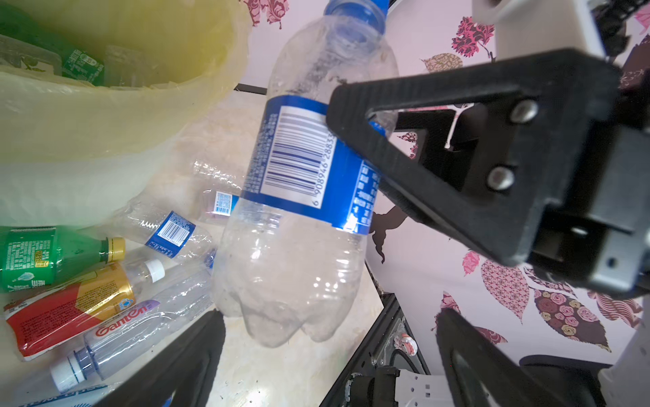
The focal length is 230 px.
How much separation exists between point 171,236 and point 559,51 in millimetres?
415

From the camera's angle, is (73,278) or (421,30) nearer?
(73,278)

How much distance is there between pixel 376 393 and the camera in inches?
17.19

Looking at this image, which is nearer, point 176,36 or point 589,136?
point 589,136

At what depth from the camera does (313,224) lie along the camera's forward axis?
3.46 inches

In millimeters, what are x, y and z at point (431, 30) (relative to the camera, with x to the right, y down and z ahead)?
(256, -380, 565)

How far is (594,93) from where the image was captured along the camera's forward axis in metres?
0.065

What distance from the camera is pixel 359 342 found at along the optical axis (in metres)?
0.586

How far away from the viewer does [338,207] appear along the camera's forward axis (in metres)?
0.088

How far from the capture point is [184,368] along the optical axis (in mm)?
73

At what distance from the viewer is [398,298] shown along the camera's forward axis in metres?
0.758

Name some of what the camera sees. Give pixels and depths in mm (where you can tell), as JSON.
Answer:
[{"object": "clear plastic bottle", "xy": [299, 196]}, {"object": "bin", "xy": [105, 115], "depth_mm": 133}]

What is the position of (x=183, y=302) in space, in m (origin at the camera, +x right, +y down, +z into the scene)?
(-0.207, 0.143, 0.322)

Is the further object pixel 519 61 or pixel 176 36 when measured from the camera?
pixel 176 36

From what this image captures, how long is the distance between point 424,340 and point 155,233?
792mm

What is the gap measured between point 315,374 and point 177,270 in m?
0.337

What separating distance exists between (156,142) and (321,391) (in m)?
0.522

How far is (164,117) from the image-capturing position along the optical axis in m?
0.161
